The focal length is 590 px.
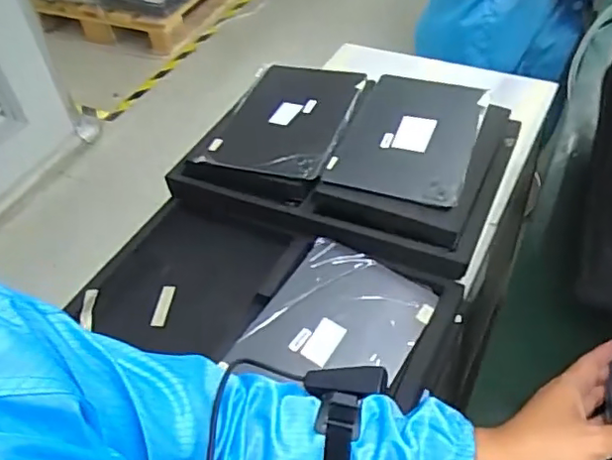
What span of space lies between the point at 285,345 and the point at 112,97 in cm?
164.8

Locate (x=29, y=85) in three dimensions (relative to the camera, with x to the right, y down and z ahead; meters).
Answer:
(-0.761, -0.396, 1.629)

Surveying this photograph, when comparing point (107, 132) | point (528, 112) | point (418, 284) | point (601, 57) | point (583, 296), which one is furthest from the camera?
point (107, 132)

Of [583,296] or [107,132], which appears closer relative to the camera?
[583,296]

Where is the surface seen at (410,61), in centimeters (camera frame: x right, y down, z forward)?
(20.4, -32.7, 115.5)

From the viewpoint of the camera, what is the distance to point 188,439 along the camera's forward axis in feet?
1.300

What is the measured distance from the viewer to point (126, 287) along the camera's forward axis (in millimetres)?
758

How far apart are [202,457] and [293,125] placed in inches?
20.91

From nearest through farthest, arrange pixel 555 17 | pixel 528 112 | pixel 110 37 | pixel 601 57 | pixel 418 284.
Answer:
pixel 418 284, pixel 601 57, pixel 528 112, pixel 555 17, pixel 110 37

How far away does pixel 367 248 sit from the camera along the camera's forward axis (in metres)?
0.726

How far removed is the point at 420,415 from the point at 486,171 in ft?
1.308

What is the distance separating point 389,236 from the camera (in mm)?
717

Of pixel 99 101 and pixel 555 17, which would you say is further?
pixel 99 101

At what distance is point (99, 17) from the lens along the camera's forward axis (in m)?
2.128

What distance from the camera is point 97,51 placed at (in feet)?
7.064

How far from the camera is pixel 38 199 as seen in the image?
179.5cm

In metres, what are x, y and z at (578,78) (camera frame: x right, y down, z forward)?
(0.393, -0.217, 0.853)

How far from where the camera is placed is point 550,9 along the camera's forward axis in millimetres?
1206

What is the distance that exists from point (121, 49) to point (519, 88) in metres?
1.588

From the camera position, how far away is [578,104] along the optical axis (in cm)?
83.4

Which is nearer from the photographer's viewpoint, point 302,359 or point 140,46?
point 302,359

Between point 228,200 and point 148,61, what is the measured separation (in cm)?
156.8

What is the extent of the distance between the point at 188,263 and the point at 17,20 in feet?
3.528
